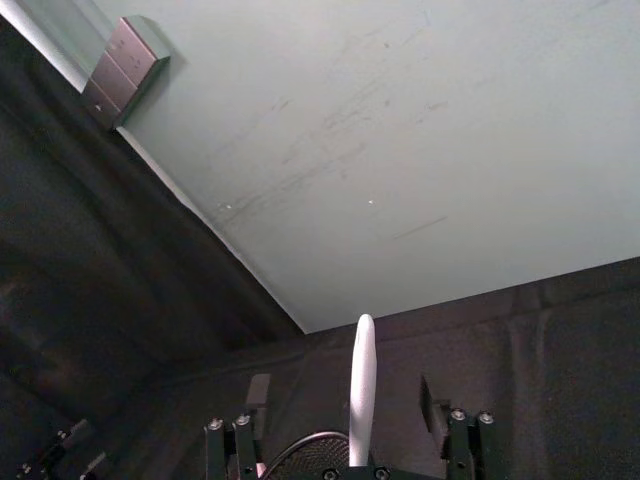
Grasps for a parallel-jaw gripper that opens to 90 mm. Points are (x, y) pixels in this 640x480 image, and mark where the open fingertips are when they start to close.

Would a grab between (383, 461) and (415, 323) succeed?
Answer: Yes

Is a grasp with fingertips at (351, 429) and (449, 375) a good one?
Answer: Yes

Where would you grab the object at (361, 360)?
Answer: [[363, 400], [426, 370]]

